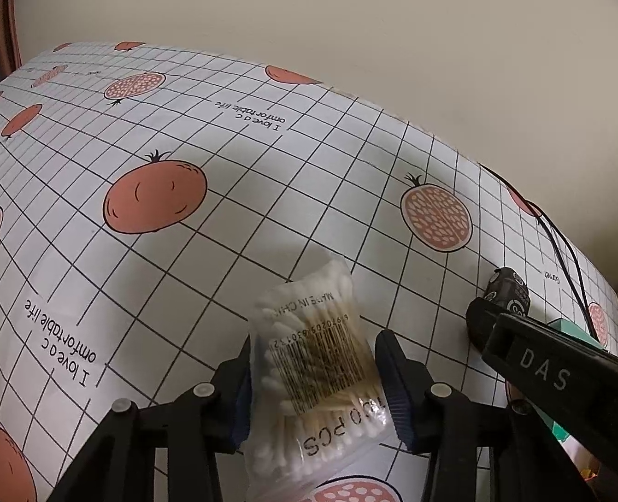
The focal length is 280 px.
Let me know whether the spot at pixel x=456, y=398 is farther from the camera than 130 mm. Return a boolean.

False

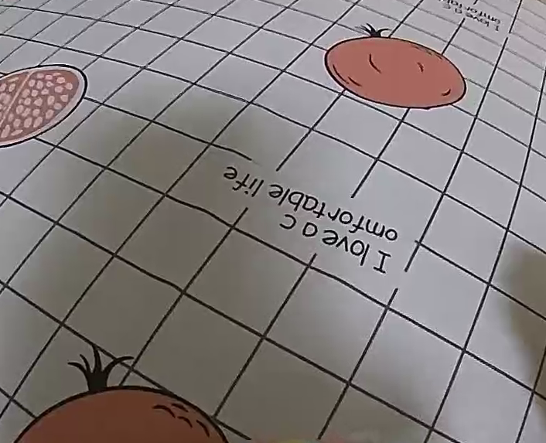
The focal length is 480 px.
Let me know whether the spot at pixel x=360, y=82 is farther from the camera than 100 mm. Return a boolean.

True

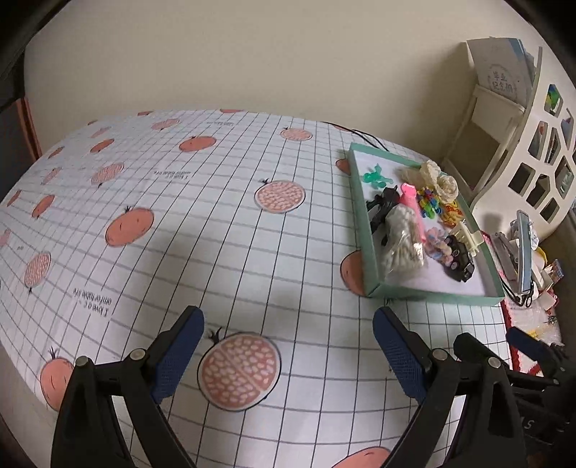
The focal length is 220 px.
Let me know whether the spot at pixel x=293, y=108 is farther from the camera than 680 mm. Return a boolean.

False

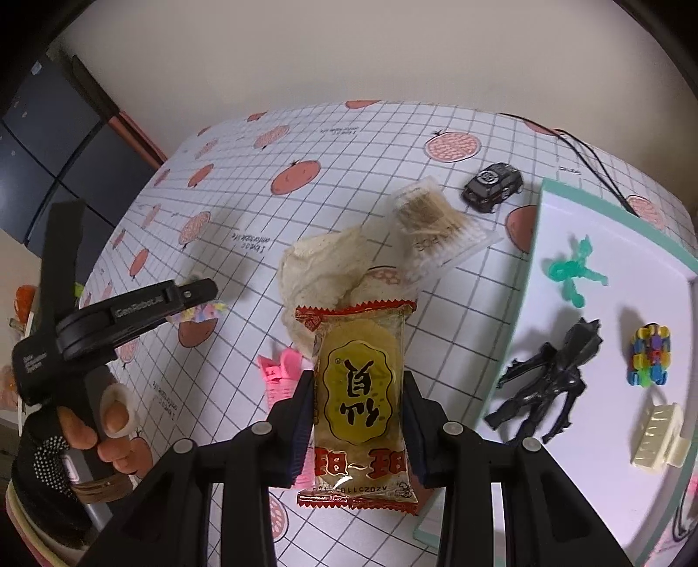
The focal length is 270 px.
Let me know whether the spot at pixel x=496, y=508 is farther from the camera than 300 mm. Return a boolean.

False

